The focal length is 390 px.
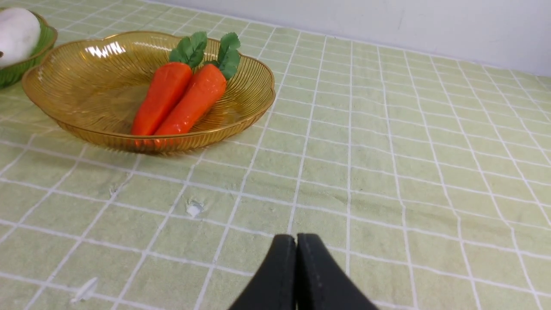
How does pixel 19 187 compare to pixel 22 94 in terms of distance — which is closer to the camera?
pixel 19 187

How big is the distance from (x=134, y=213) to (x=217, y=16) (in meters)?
0.520

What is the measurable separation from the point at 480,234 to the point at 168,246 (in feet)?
0.853

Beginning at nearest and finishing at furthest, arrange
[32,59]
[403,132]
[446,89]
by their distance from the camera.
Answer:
1. [32,59]
2. [403,132]
3. [446,89]

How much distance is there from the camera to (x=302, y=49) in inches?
25.53

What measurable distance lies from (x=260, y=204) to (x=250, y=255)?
0.056 m

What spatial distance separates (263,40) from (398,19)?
0.808 ft

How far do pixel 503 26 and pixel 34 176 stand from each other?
0.723 meters

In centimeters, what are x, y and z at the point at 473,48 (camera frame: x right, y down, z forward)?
(34.0, -20.5, 70.4)

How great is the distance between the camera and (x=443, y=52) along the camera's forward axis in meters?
0.718

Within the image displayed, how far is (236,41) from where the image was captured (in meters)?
0.475

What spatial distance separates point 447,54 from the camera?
719mm

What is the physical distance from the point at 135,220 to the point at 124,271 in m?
0.047

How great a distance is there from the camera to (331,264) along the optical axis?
3.71 inches

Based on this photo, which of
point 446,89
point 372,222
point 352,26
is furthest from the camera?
point 352,26

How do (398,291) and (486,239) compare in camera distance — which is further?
(486,239)

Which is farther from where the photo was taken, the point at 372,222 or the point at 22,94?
the point at 22,94

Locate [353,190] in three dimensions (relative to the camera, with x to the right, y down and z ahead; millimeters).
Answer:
(65, 27, 364)

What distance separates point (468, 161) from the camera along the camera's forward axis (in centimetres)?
43.6

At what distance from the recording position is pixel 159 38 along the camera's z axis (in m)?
0.498

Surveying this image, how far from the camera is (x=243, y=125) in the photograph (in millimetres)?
373

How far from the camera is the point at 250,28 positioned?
0.697m

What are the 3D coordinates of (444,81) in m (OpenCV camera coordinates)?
(0.253, -0.127, 0.619)
